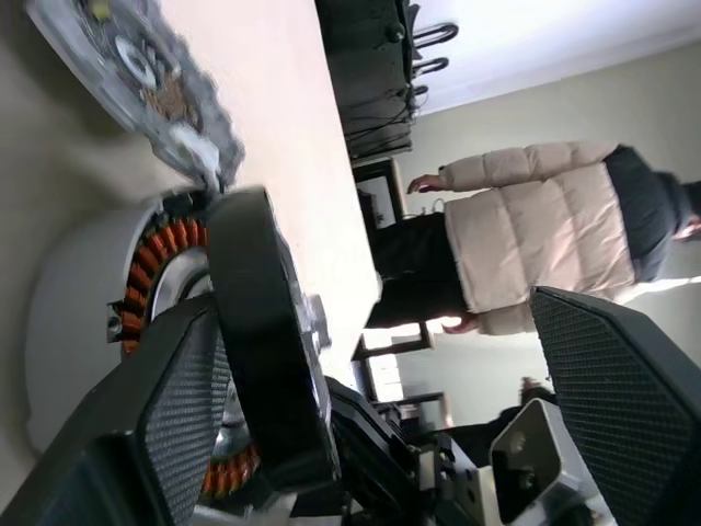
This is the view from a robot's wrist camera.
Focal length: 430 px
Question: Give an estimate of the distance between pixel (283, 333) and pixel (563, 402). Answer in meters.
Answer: 0.061 metres

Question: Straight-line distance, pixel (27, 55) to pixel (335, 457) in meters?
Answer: 0.126 metres

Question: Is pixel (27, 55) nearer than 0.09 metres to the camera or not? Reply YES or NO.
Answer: NO

